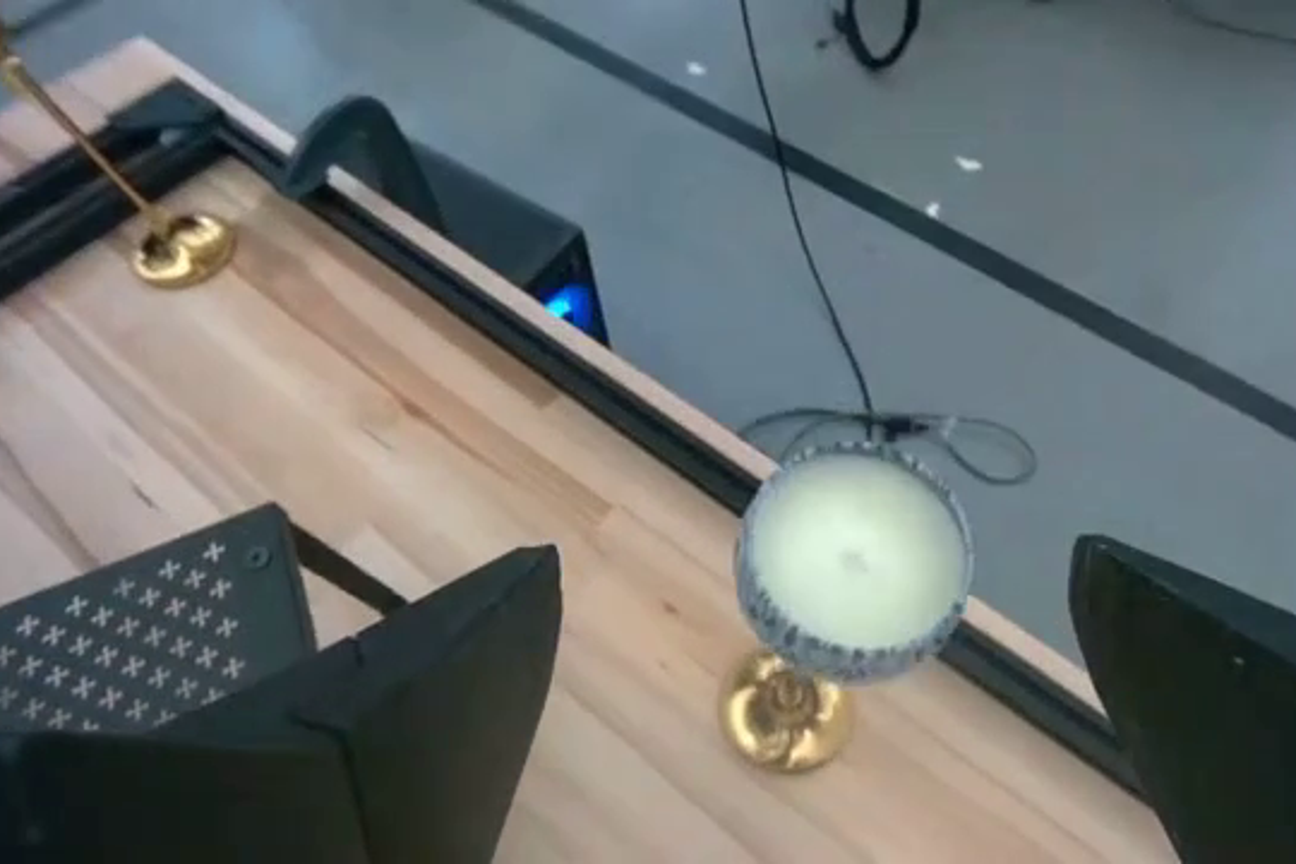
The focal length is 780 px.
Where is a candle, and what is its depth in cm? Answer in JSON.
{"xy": [860, 543], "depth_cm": 20.1}
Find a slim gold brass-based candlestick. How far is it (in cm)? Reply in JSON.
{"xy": [183, 253], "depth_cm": 53.3}
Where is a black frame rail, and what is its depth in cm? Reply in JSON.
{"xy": [171, 133], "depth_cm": 57.8}
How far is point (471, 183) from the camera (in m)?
1.07
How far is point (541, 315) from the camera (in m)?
0.51
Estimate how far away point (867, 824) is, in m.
0.37
